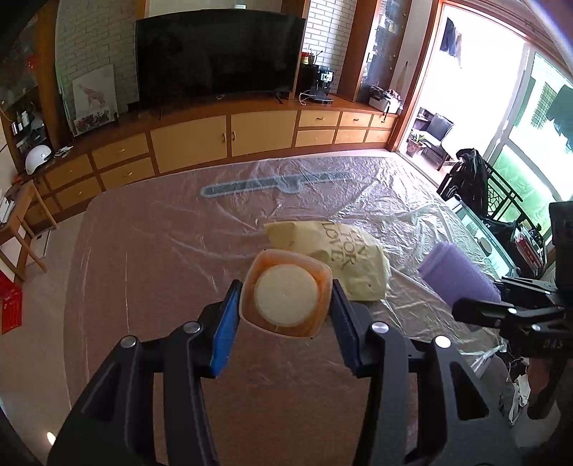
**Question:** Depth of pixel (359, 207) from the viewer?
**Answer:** 322 millimeters

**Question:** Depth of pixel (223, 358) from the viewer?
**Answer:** 70 millimeters

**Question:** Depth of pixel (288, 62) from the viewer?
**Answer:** 1366 millimeters

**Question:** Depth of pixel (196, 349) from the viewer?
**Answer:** 66 millimeters

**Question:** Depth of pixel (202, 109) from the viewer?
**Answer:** 1327 millimeters

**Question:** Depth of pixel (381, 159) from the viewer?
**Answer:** 454 millimeters

